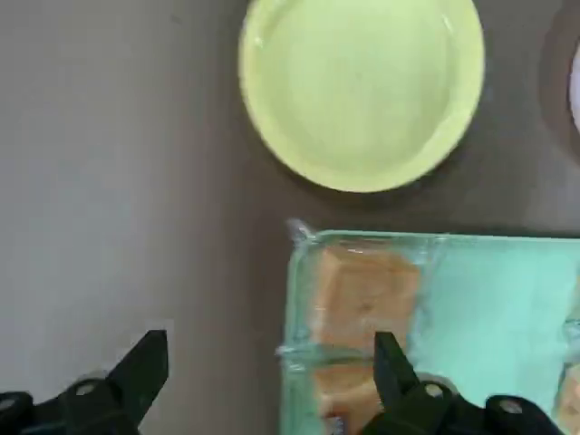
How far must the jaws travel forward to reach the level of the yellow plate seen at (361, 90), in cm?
14.2 centimeters in the pointing direction.
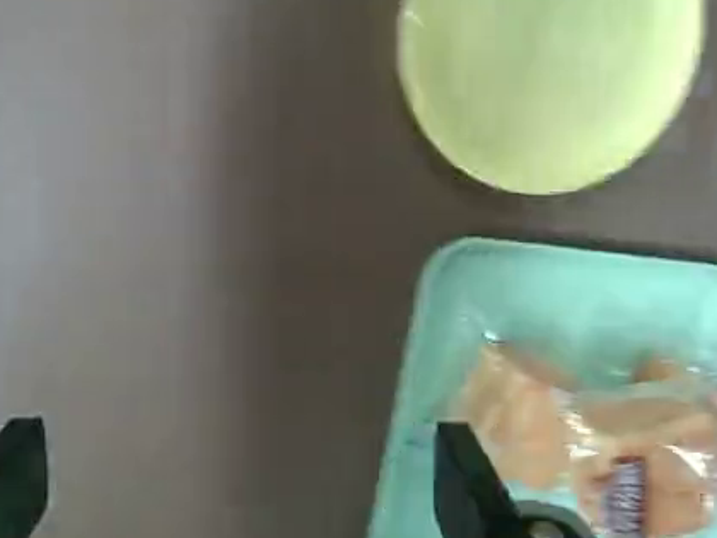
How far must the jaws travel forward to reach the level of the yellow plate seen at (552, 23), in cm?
26.0 centimeters in the pointing direction.
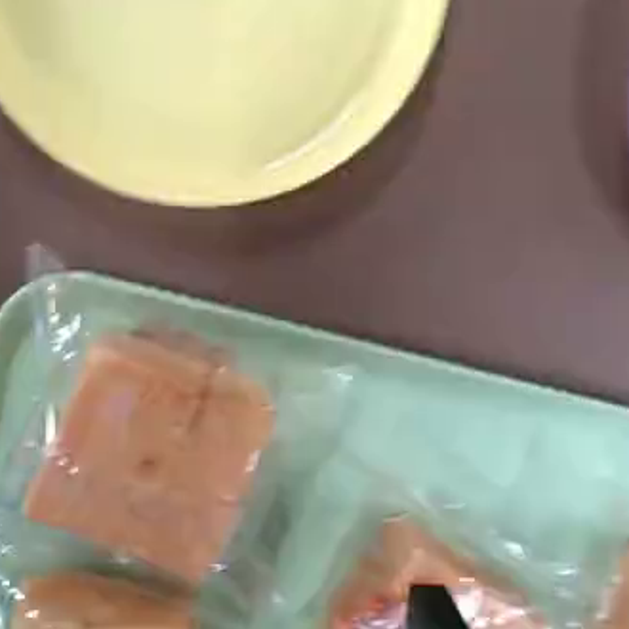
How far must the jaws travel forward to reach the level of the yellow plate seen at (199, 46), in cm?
15.0 centimeters in the pointing direction.
